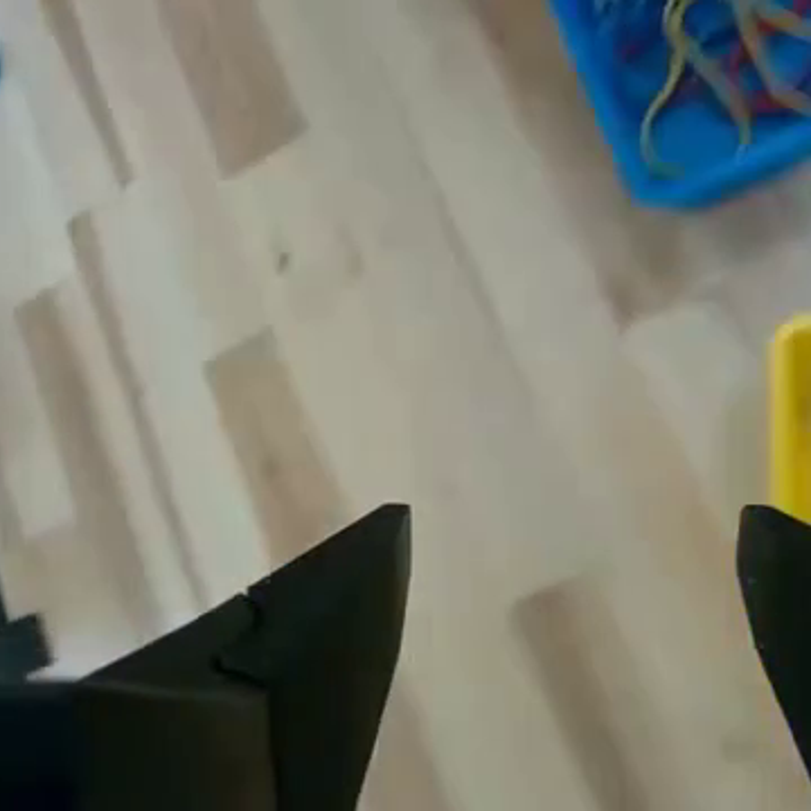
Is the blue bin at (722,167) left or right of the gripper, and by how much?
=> 5.6cm right
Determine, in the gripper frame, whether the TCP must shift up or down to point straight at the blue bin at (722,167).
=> up
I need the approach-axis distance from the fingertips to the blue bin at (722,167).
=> 14.1cm
